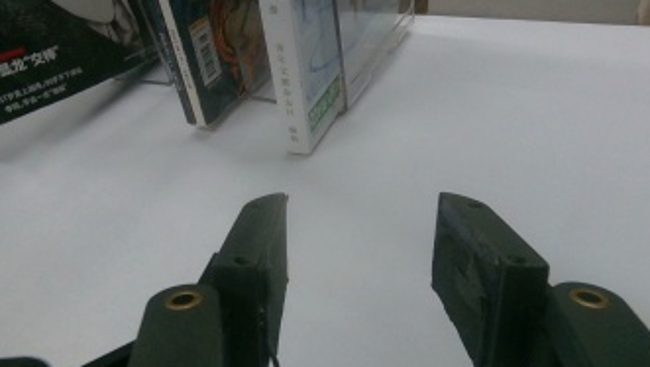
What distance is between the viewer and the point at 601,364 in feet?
0.176

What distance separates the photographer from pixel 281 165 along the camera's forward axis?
26.4 cm

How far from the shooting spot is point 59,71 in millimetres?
307

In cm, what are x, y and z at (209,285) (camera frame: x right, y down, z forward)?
(-2.0, 1.8, 7.2)

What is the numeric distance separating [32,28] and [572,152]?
1.137ft

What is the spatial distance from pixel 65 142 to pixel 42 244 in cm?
10.7

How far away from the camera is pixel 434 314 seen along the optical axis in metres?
0.178

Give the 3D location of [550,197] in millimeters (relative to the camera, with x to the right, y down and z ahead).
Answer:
(115, 7, 217)

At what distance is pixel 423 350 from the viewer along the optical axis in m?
0.167

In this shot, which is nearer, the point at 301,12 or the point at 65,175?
the point at 301,12

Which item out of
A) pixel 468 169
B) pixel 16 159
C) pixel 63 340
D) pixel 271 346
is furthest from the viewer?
pixel 16 159

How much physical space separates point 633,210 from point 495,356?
17.6 centimetres

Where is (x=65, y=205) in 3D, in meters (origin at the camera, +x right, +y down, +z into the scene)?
(-0.161, 0.014, 0.263)

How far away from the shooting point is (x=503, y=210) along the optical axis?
21.4 cm

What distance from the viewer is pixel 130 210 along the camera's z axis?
0.252 m

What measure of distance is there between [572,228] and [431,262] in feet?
0.228

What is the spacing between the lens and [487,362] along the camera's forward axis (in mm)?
77

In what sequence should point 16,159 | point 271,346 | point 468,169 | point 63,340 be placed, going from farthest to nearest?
point 16,159
point 468,169
point 63,340
point 271,346

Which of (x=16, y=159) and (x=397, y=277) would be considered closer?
(x=397, y=277)

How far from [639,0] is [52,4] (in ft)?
7.344

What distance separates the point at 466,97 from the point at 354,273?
16.0 centimetres

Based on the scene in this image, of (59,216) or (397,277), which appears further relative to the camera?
(59,216)

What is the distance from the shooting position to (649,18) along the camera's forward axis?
4.831 feet
